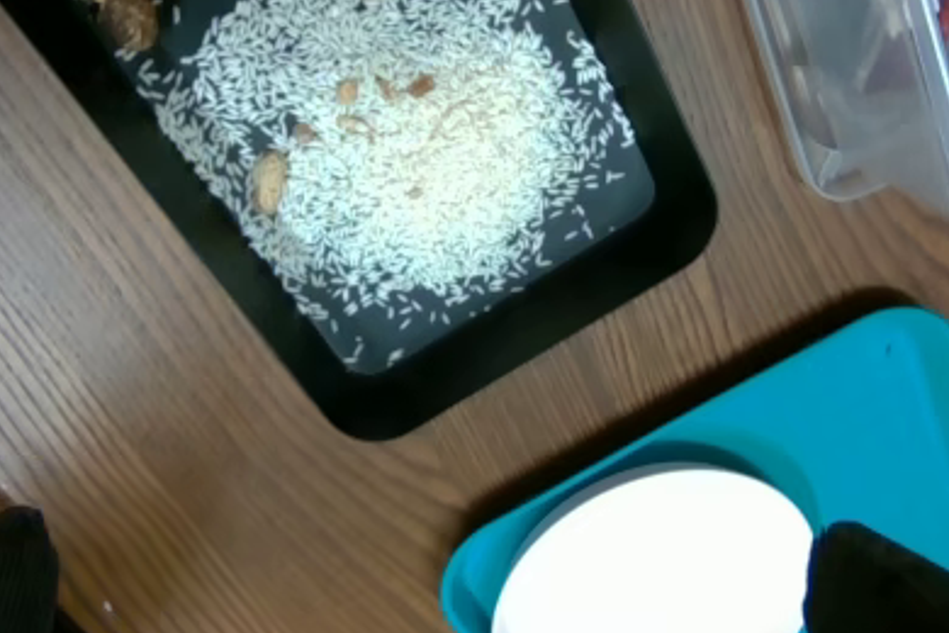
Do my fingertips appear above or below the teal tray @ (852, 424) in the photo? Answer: below
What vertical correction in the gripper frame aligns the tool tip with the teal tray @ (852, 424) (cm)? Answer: down: 19 centimetres
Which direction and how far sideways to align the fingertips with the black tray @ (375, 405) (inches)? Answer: left: 1 inch
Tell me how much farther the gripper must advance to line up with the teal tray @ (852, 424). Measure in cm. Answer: roughly 28 centimetres
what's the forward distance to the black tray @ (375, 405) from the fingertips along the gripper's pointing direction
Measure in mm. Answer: roughly 230 millimetres
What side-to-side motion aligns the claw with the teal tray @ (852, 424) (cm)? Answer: right: 23 centimetres
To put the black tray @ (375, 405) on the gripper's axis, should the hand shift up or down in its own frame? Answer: down
